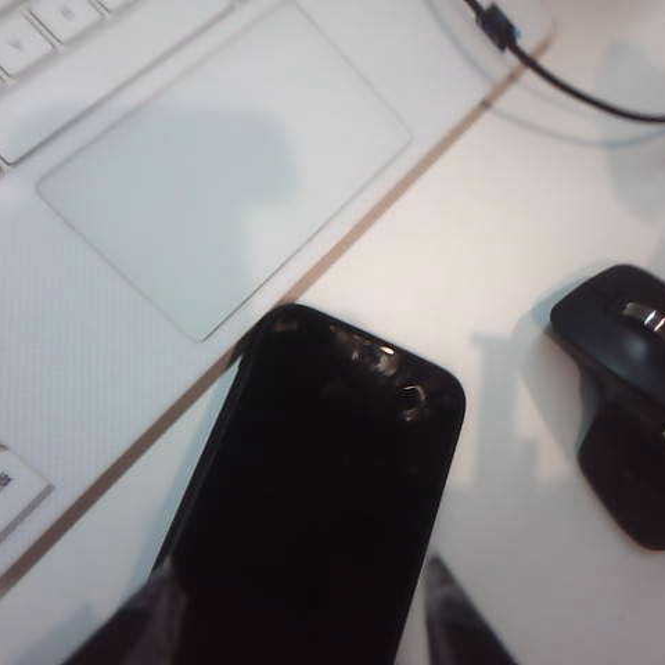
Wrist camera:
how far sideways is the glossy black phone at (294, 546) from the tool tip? Left: 0.014 metres
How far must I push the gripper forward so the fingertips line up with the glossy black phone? 0.079 metres
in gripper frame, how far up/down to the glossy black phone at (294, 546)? Down: 0.078 metres
